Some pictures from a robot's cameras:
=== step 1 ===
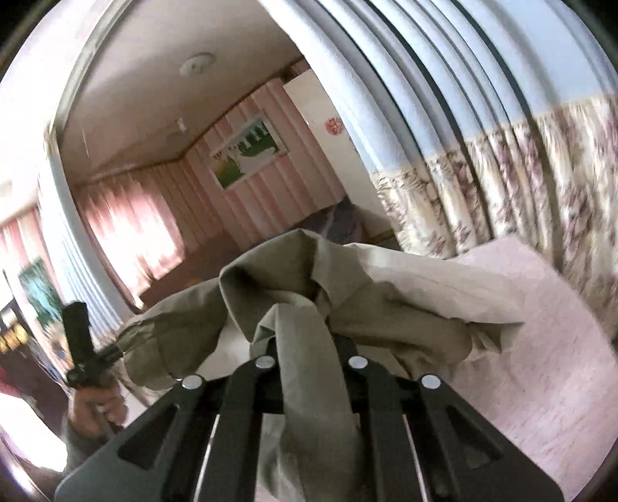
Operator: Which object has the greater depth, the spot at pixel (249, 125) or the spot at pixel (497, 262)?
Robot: Checking the spot at pixel (249, 125) against the spot at pixel (497, 262), the farther from the camera turns out to be the spot at pixel (249, 125).
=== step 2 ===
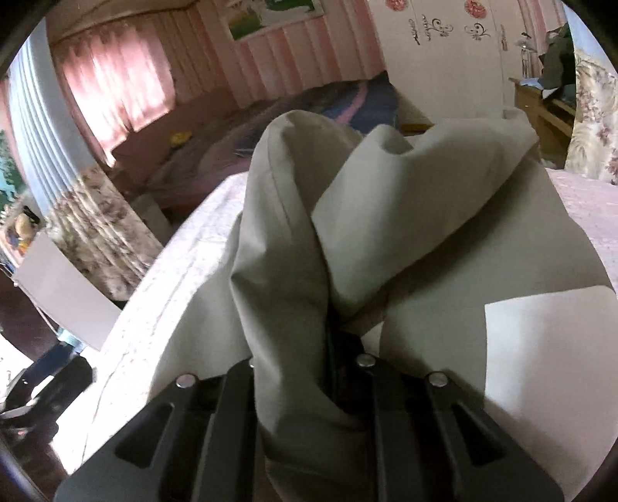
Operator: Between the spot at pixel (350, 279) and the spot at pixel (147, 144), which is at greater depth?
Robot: In terms of distance to the camera, between the spot at pixel (350, 279) and the spot at pixel (147, 144) the larger belongs to the spot at pixel (147, 144).
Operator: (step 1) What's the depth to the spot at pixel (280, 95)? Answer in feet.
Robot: The estimated depth of the spot at pixel (280, 95) from the camera is 9.1 feet.
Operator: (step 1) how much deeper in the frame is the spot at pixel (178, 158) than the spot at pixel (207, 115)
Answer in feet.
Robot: Along the optical axis, the spot at pixel (178, 158) is offset behind the spot at pixel (207, 115) by 2.5 feet.
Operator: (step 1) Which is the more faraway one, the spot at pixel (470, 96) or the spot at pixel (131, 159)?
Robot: Between the spot at pixel (470, 96) and the spot at pixel (131, 159), the one lying at greater depth is the spot at pixel (131, 159).
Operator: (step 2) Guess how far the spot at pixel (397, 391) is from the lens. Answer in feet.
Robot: From where the picture was taken, the spot at pixel (397, 391) is about 0.2 feet away.
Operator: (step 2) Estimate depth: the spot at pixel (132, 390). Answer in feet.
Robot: The photo places the spot at pixel (132, 390) at a depth of 0.6 feet.
